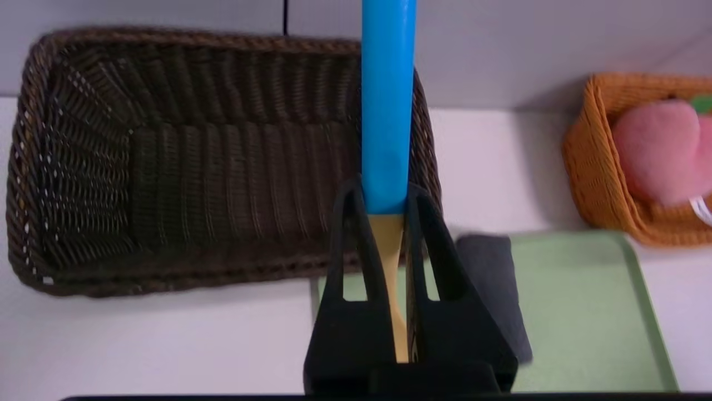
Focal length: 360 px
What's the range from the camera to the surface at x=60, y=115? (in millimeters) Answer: The range from the camera to the surface at x=60, y=115 is 265 mm.
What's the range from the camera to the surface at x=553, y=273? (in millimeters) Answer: The range from the camera to the surface at x=553, y=273 is 405 mm.
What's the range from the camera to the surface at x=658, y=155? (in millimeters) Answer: The range from the camera to the surface at x=658, y=155 is 397 mm.
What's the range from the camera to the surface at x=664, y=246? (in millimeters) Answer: The range from the camera to the surface at x=664, y=246 is 350 mm.
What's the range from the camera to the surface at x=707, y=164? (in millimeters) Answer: The range from the camera to the surface at x=707, y=164 is 396 mm.
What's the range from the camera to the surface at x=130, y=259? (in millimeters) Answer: The range from the camera to the surface at x=130, y=259 is 275 mm.
